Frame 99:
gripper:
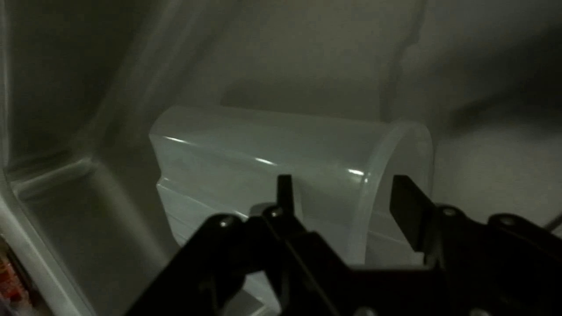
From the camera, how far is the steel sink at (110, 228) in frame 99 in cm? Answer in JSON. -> {"value_cm": 50.9}
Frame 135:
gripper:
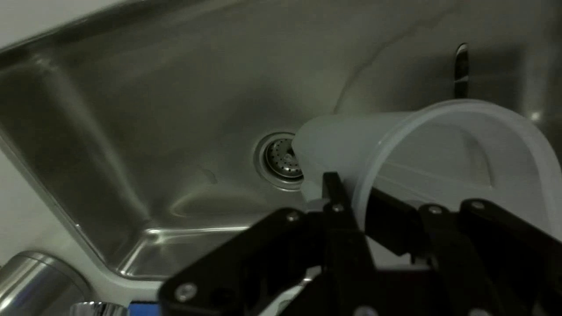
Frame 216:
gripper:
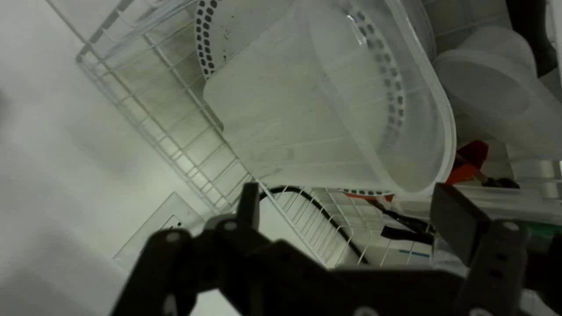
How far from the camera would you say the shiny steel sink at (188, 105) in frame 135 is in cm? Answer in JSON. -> {"value_cm": 51.3}
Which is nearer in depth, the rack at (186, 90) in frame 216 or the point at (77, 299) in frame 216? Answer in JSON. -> {"value": "point at (77, 299) in frame 216"}
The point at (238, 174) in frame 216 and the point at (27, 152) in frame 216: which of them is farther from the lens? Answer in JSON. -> {"value": "point at (238, 174) in frame 216"}
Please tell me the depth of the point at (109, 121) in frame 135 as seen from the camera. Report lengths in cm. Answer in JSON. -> {"value_cm": 56.8}
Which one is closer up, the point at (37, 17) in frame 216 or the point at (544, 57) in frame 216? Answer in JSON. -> {"value": "point at (544, 57) in frame 216"}
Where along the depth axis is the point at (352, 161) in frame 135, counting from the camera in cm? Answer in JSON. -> {"value_cm": 15.6}
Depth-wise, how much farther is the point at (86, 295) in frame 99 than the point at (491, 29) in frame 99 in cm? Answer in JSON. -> {"value_cm": 31.4}
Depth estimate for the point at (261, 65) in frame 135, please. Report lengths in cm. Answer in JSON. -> {"value_cm": 44.7}
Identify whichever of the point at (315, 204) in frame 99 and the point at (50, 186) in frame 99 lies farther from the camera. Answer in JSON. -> {"value": "point at (50, 186) in frame 99"}
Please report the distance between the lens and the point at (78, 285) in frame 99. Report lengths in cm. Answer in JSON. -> {"value_cm": 46.8}
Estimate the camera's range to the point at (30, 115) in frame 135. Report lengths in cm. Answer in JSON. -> {"value_cm": 51.1}
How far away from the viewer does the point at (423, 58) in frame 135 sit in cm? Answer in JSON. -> {"value_cm": 39.6}
